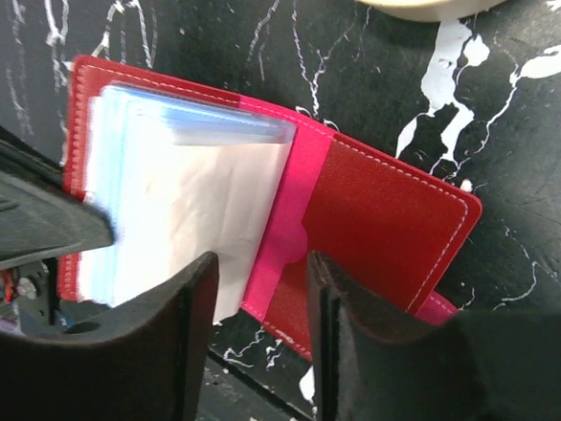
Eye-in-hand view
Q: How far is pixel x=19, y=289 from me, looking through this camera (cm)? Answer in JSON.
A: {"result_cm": 32.0}
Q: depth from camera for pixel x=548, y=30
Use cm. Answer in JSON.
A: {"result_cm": 10.8}
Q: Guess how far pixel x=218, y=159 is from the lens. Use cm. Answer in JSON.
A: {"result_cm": 13.4}
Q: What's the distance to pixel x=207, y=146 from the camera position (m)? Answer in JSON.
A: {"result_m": 0.130}
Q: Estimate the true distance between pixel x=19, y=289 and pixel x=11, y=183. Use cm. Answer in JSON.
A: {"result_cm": 23.7}
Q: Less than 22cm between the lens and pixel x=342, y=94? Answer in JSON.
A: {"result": true}
